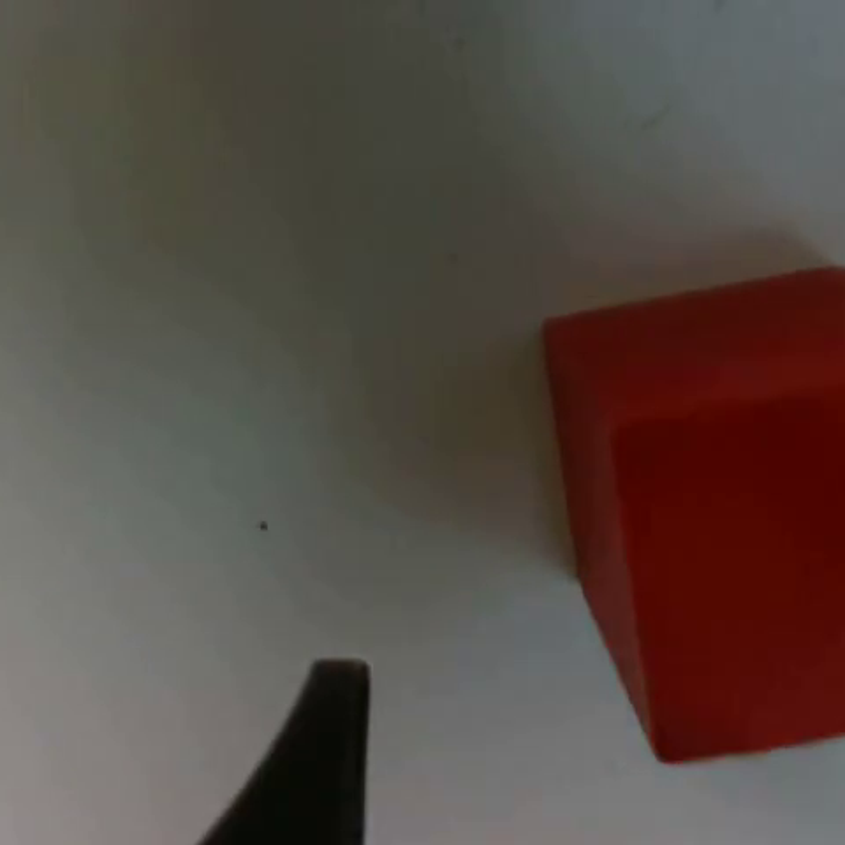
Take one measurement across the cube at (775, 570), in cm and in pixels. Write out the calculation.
Actual size ≈ 7.4 cm
Opposite edges: (733, 286), (801, 743)
Apparent size = √((801 - 733)² + (743 - 286)²) = 462 px
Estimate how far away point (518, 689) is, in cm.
20.7
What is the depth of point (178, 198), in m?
0.179
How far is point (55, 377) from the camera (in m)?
0.188
